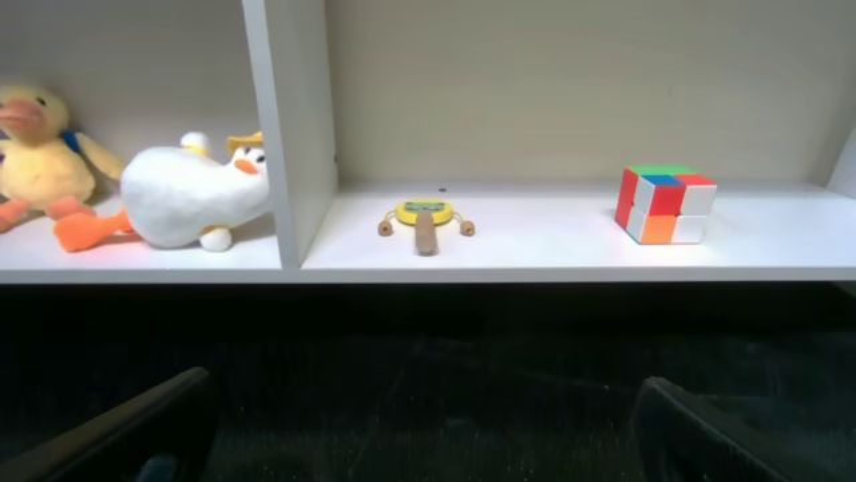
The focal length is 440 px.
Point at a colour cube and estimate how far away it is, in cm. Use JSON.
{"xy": [666, 194], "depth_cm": 33.2}
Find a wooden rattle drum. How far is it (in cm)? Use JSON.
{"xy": [420, 213], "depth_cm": 37.8}
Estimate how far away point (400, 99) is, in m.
0.446
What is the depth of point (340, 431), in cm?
29.8
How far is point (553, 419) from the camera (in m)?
0.304
